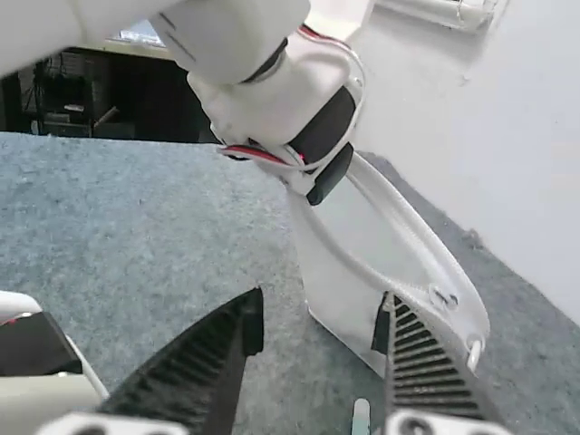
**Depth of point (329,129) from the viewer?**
about 15 cm

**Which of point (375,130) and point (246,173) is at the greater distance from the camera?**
point (375,130)

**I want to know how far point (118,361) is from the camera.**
about 28 cm

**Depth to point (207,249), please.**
about 39 cm

